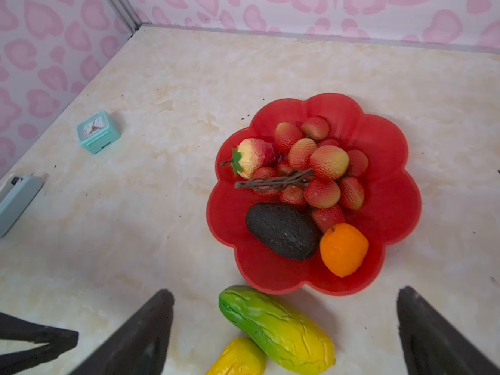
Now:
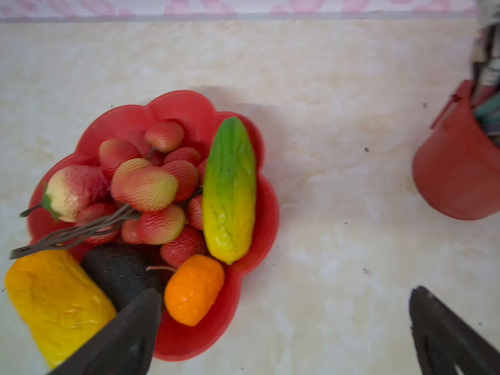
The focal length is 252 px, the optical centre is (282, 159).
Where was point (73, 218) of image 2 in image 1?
[249, 174]
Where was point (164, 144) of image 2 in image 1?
[317, 133]
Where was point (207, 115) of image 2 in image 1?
[351, 116]
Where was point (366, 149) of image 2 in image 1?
[498, 171]
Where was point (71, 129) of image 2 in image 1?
[232, 111]
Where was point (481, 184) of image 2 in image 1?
out of view
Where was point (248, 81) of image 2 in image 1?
[381, 95]
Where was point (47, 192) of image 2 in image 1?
[238, 151]
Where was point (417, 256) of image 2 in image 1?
out of view
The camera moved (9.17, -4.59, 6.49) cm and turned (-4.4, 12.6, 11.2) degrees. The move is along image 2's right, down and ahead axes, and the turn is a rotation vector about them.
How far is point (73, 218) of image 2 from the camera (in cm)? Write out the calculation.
In image 1: (249, 174)
Lens distortion: small
Without the rotation = (249, 174) rotated by (4.4, -12.6, -11.2) degrees = (192, 167)
Disparity in x = 192 - 73 = 119 px
Pixels from centre = 192 - 282 = -90 px
Depth = (focal length · move right - pixels from centre · move ahead) / disparity = (252 · 9.17 - (-90) · 6.49) / 119 = (2310.84 - (-584.1)) / 119 = 2894.94 / 119 = 24.3 cm
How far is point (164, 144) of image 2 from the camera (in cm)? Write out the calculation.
In image 1: (317, 133)
Lens distortion: small
Without the rotation = (317, 133) rotated by (4.4, -12.6, -11.2) degrees = (254, 112)
Disparity in x = 254 - 164 = 90 px
Pixels from centre = 254 - 282 = -28 px
Depth = (focal length · move right - pixels from centre · move ahead) / disparity = (252 · 9.17 - (-28) · 6.49) / 90 = (2310.84 - (-181.72)) / 90 = 2492.56 / 90 = 27.7 cm
